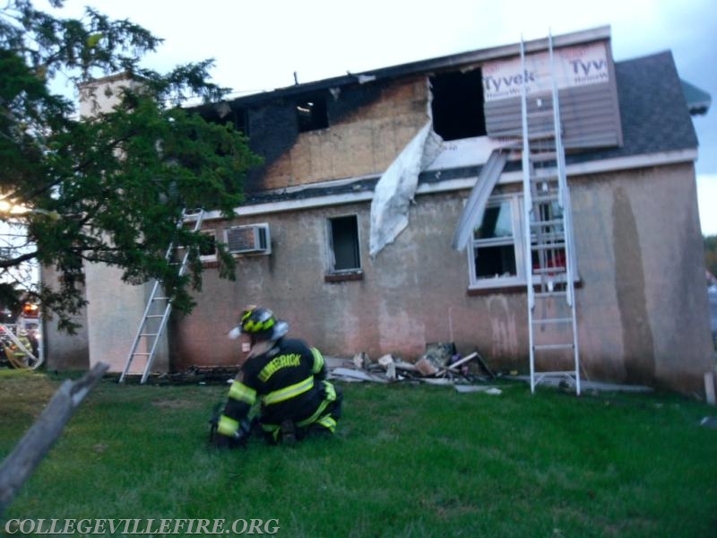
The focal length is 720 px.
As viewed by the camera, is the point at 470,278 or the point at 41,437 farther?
the point at 470,278

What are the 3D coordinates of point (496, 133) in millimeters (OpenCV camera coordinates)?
(2149, -2121, 11250)

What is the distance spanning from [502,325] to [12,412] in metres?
6.67

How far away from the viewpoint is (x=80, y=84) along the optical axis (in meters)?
8.55

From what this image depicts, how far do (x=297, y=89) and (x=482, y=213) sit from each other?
4.00m

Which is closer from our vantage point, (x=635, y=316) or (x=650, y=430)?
(x=650, y=430)

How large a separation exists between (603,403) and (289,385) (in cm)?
423

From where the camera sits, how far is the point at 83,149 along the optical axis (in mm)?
7535

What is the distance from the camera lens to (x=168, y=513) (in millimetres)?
4703

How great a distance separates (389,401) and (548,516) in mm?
4031

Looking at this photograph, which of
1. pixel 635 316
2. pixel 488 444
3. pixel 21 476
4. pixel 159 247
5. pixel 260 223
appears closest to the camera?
pixel 21 476

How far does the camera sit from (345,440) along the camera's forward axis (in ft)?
21.3

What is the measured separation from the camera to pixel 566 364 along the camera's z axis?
10477 mm

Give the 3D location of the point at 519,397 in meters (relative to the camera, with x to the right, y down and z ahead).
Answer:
(1.95, 1.56, 8.74)

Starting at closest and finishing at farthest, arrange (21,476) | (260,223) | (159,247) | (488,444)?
(21,476)
(488,444)
(159,247)
(260,223)

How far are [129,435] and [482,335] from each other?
5.70 m

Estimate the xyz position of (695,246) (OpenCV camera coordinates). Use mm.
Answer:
(4589, -312, 9820)

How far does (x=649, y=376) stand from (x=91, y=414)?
24.0ft

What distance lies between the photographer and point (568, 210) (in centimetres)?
998

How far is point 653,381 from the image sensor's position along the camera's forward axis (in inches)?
394

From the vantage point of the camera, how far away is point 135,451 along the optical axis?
6.29 metres

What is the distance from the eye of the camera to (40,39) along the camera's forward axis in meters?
7.95

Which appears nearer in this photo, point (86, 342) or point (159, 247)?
point (159, 247)
